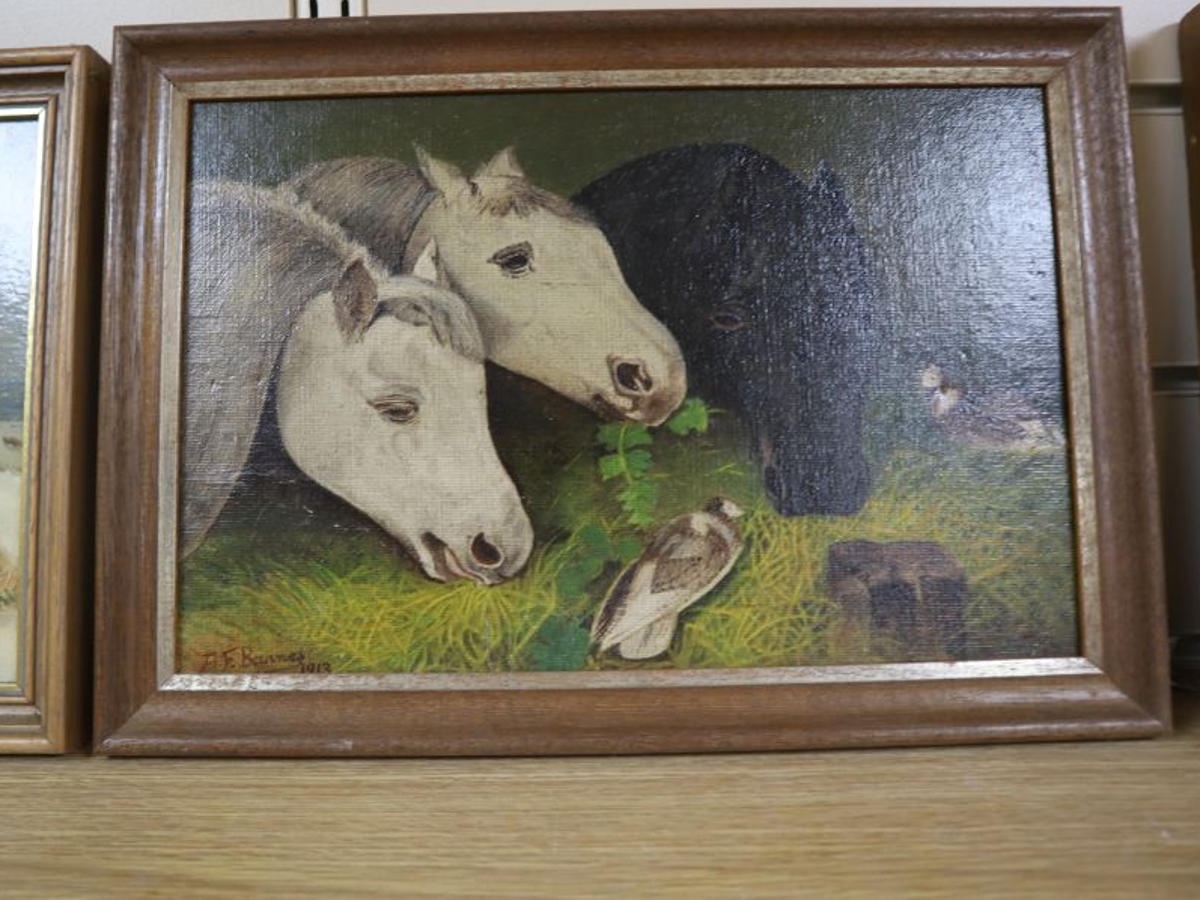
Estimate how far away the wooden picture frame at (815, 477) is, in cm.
36.7
